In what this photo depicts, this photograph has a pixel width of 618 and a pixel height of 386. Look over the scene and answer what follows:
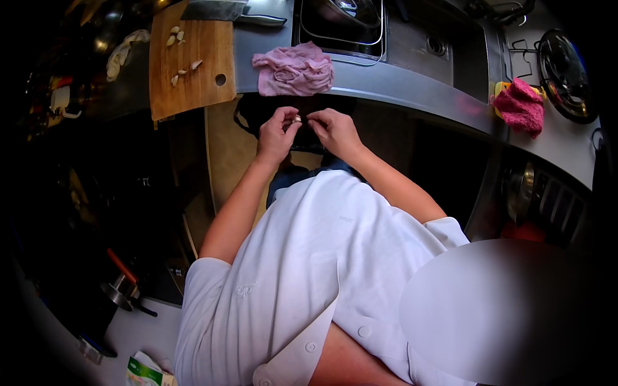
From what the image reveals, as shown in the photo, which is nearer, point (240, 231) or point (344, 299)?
point (344, 299)

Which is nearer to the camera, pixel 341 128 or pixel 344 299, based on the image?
pixel 344 299

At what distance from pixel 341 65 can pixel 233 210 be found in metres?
0.41

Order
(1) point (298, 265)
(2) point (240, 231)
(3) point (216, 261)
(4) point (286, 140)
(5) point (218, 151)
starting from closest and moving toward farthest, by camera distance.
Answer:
(1) point (298, 265)
(3) point (216, 261)
(2) point (240, 231)
(4) point (286, 140)
(5) point (218, 151)

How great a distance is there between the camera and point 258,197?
15.82 inches

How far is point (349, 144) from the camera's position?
39.0 centimetres

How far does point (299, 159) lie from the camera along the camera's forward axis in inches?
51.83

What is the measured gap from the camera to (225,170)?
1.29 meters

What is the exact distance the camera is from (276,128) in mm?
388

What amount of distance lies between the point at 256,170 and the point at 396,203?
294 millimetres

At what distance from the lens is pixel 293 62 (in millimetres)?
368

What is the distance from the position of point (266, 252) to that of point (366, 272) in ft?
0.41

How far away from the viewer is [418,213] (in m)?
0.34

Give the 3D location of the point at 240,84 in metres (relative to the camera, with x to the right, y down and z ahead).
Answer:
(-0.155, -0.265, 0.402)

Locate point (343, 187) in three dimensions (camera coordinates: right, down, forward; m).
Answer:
(0.063, -0.013, 0.328)

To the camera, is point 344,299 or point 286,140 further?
point 286,140

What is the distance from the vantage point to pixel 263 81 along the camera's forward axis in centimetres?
39.5

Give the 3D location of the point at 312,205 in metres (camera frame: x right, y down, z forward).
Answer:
(0.010, 0.016, 0.285)

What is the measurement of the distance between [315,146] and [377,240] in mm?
389

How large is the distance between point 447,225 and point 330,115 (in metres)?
0.31

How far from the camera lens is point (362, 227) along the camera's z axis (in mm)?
245

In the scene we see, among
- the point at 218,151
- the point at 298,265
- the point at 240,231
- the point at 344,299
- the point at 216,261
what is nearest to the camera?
the point at 344,299

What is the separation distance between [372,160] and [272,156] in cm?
20.8
